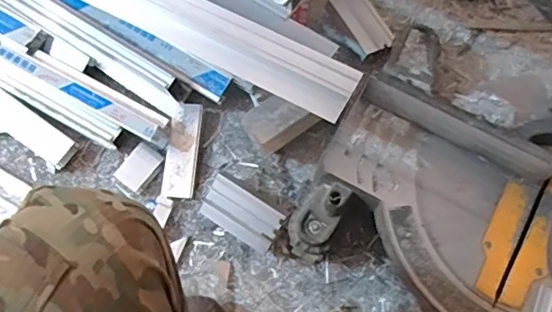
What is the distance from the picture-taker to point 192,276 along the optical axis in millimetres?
747

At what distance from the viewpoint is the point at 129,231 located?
0.35m

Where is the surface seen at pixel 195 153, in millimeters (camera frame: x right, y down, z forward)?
(-115, -4, 772)

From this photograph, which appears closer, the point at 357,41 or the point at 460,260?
the point at 460,260

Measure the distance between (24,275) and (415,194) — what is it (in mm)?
438

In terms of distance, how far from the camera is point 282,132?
73.0 centimetres

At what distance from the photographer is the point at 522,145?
58.0 cm

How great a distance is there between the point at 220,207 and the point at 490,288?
0.35m

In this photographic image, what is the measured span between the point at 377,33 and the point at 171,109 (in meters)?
0.33

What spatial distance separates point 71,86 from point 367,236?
46.1 centimetres

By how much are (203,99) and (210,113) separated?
24 millimetres

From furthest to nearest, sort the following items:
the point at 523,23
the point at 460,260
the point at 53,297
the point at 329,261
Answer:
the point at 523,23 > the point at 329,261 > the point at 460,260 > the point at 53,297

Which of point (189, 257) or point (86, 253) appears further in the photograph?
point (189, 257)

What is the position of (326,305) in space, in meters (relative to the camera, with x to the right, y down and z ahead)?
(0.069, 0.201, 0.727)

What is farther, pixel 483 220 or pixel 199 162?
pixel 199 162

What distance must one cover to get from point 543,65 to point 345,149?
1.260 ft

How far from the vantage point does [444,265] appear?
0.61m

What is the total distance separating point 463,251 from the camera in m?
0.61

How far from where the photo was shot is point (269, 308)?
2.389 ft

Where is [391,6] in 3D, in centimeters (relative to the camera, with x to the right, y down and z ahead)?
(18.1, -23.6, 85.1)

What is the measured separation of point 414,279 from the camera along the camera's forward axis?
2.025 ft

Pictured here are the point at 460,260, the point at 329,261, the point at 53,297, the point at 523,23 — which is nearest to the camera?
the point at 53,297

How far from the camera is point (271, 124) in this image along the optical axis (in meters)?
0.70
